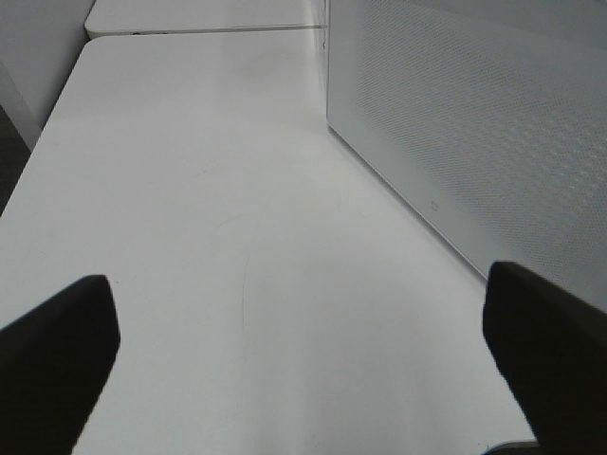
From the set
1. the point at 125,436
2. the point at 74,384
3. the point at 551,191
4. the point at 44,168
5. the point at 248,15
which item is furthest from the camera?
the point at 248,15

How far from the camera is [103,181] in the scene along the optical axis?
50.5cm

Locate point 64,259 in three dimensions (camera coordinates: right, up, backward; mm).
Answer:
(-221, -49, -440)

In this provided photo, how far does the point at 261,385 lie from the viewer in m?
0.359

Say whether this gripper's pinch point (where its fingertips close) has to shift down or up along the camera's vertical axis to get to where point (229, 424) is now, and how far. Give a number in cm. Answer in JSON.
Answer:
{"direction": "down", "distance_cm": 12.6}

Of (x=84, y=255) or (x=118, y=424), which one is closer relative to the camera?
(x=118, y=424)

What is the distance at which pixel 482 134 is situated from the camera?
0.340m

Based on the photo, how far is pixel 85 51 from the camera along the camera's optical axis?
67.4cm

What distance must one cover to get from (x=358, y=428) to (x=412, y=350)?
0.244ft

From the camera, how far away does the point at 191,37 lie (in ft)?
2.275

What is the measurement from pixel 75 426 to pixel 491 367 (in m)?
0.335

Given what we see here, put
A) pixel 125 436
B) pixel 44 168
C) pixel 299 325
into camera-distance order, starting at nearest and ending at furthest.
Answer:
pixel 125 436
pixel 299 325
pixel 44 168

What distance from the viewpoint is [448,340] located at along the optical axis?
37.8cm

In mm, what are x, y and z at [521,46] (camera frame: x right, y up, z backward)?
(131, 96, -283)

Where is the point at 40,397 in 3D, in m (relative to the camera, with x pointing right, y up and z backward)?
(-0.050, -0.037, -0.091)

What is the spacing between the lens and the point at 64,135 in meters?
0.557

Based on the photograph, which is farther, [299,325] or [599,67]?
[299,325]

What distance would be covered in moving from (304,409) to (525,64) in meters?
0.277

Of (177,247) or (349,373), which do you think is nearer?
(349,373)

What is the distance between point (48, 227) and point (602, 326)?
0.486 metres

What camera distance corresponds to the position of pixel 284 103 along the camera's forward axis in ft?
1.919

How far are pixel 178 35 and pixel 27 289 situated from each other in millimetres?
433

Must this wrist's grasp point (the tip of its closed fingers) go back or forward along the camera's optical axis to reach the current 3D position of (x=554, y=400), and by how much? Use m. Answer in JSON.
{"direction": "back", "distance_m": 0.027}

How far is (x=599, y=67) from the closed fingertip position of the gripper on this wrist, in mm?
227

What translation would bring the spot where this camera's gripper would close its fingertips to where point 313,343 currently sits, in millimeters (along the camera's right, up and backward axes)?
(10, -79, -259)

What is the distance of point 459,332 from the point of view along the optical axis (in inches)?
15.08

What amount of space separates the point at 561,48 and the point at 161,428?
357 mm
